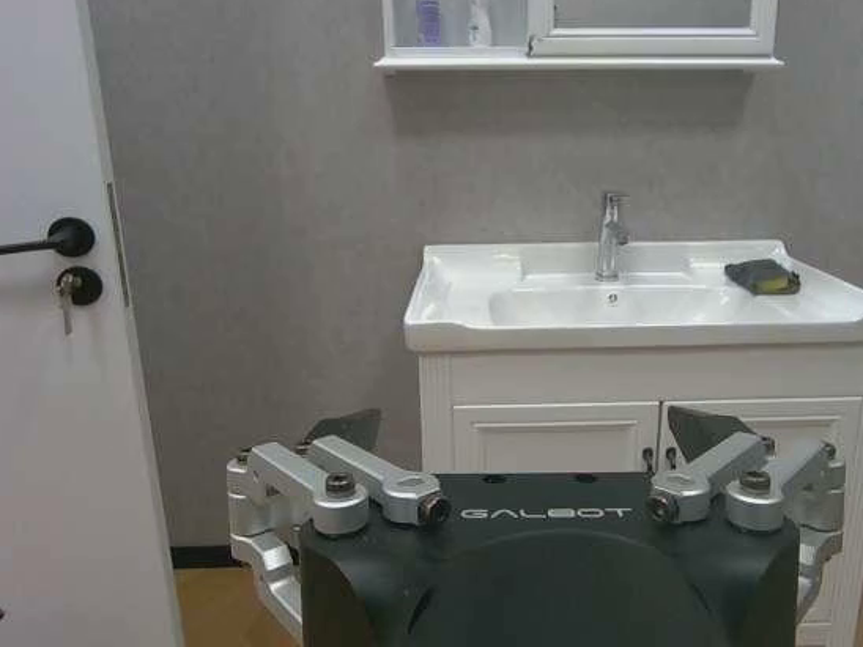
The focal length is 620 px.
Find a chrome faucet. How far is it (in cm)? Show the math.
Position in the image: (614, 236)
Edge pixels: (610, 280), (618, 192)
Size in the image = √((618 − 610)² + (280 − 192)²) = 88 px
Actual size ≈ 18.9 cm
Depth = focal length × actual size / size in the image = 620 × 18.9 / 88 = 133.2 cm
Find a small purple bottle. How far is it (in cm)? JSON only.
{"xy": [430, 18], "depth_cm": 120.1}
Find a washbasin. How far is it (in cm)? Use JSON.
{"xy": [517, 296], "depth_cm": 127.8}
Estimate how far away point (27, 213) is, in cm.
79.6
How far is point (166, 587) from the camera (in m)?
0.925
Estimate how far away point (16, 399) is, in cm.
84.3
